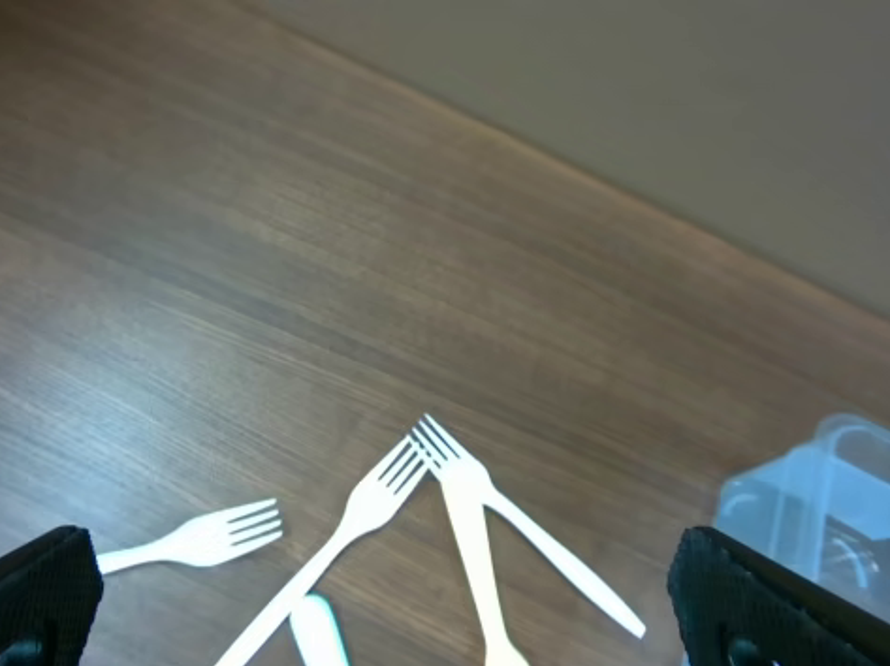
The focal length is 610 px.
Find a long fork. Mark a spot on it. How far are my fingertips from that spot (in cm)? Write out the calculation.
Where the fingertips would meet: pixel (384, 556), depth: about 9.5 cm
Long fork: pixel (386, 486), depth: about 36.9 cm
Ahead = object depth - fingertip depth = 36.9 - 9.5 = 27.4 cm
Right of the fingertips: about -0.1 cm
Down from the fingertips: about 5.4 cm
Total distance = sqrt(ahead^2 + right^2 + down^2) = sqrt(27.4^2 + (-0.1)^2 + 5.4^2) = 27.9 cm
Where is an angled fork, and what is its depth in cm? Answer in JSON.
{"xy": [228, 533], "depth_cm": 34.2}
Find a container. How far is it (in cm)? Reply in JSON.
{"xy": [860, 508], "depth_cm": 38.1}
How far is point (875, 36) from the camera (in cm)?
35.0
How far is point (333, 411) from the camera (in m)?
0.388
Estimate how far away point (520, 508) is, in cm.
37.9
